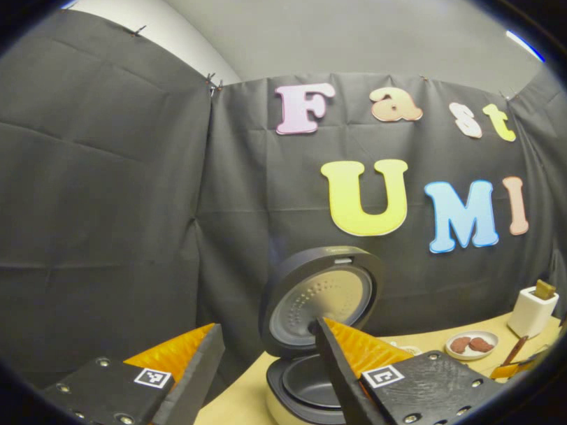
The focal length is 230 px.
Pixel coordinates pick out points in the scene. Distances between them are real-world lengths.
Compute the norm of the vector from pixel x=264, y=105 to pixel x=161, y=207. 75.3 centimeters
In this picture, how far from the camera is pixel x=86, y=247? 44.0 centimeters
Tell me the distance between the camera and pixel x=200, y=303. 85.8 centimeters
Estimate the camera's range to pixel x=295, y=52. 202.8 centimeters
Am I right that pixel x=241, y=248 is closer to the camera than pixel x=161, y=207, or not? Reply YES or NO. NO
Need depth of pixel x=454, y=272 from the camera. 68.9 centimeters
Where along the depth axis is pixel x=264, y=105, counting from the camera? 101.9 centimeters
